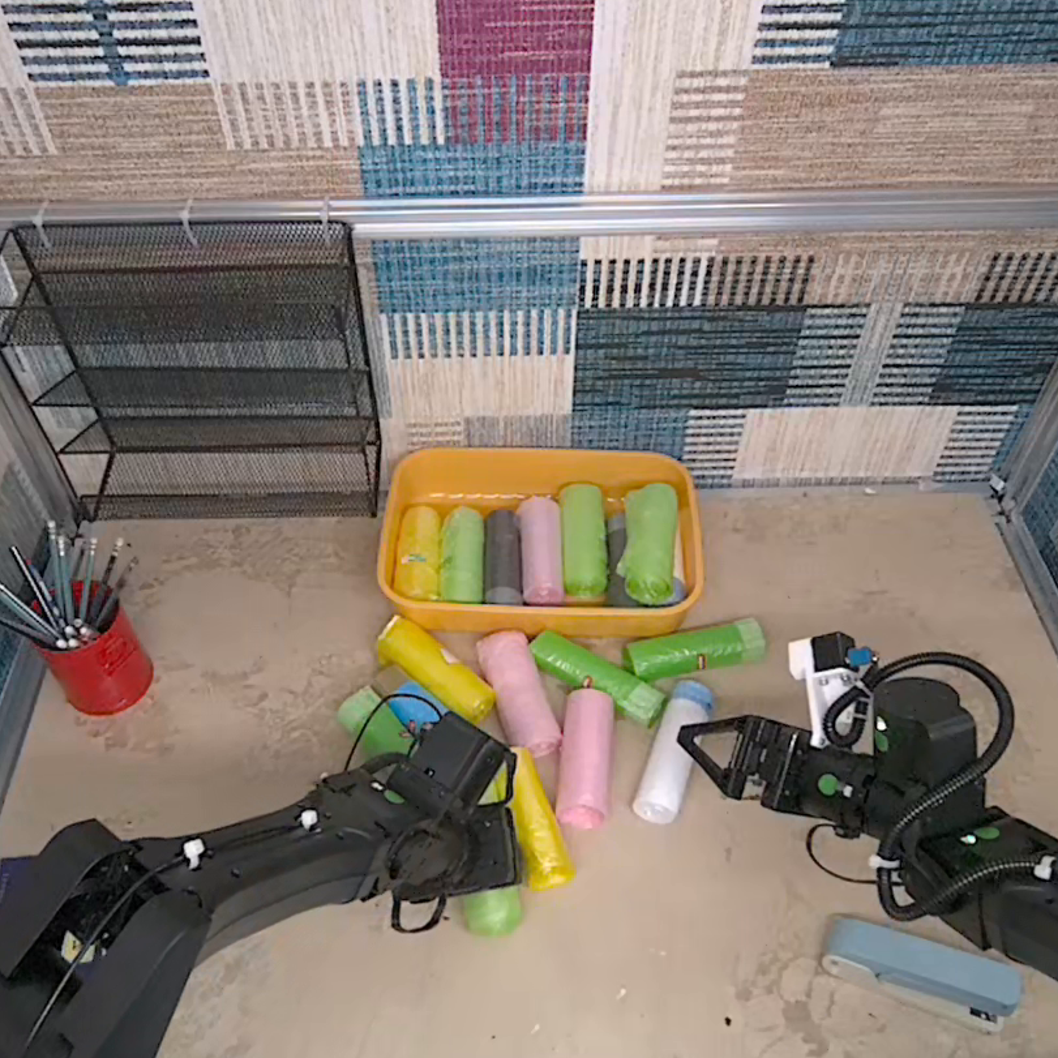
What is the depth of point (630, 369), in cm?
113.5
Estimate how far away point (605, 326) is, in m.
1.093
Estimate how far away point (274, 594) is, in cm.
115.0
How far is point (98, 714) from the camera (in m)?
1.044
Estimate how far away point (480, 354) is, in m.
1.116
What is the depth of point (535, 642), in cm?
104.5
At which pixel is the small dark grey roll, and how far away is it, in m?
(502, 530), 1.144 m
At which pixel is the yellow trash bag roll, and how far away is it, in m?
(419, 543), 1.130 m
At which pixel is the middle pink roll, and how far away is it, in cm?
(587, 715), 99.4 cm
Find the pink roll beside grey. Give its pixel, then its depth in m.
(540, 514), 1.154 m
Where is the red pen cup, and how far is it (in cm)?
(106, 676), 107.7 cm
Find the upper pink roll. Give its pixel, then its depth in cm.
(527, 714), 100.4 cm
